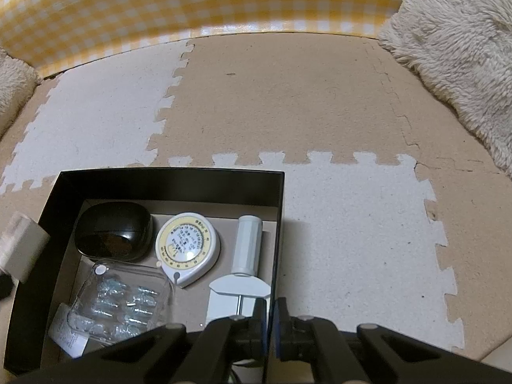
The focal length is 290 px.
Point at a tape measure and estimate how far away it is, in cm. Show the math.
Location: (187, 247)
Opposite edges: (160, 266), (213, 227)
Span in the image = sqrt((213 - 160)**2 + (266 - 227)**2) = 66 px
Actual span ~ 5.3 cm
Depth = focal length * actual span / span in the image = 290 * 5.3 / 66 = 23.3 cm
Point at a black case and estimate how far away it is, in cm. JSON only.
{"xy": [113, 231], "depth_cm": 21.8}
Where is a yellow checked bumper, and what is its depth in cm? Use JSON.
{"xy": [196, 4], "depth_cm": 34.3}
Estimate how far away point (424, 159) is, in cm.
27.8
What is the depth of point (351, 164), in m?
0.276
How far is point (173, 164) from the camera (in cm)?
28.3
